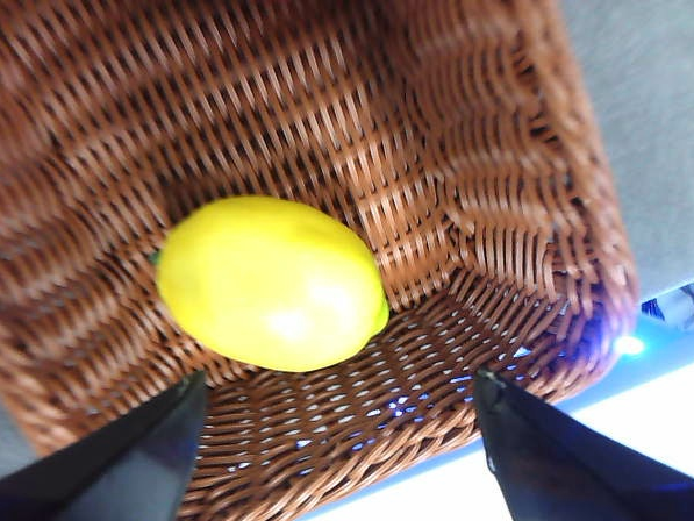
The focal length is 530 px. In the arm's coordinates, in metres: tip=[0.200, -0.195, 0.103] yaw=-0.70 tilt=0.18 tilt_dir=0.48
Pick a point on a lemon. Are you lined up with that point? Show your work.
Lemon: at (270, 283)
Spot straight below the gripper: (333, 339)
Offset right in the image ≈ -0.020 m
Offset up in the image ≈ 0.019 m
Image right, in the arm's axes = (cos(yaw), sin(yaw)) = (cos(-0.70), sin(-0.70)) = (0.765, -0.644)
Image up, in the arm's axes = (-sin(yaw), cos(yaw)) = (0.644, 0.765)
Move = offset right × image right + offset up × image up = -0.020 × (0.765, -0.644) + 0.019 × (0.644, 0.765) = (-0.003, 0.027) m
Target = tip + move = (0.200, -0.195) + (-0.003, 0.027) = (0.197, -0.168) m
Distance to move = √((-0.003)² + 0.027²) = 0.027 m
Lined up (within 0.02 m)? 0.027 ≥ 0.02, so no
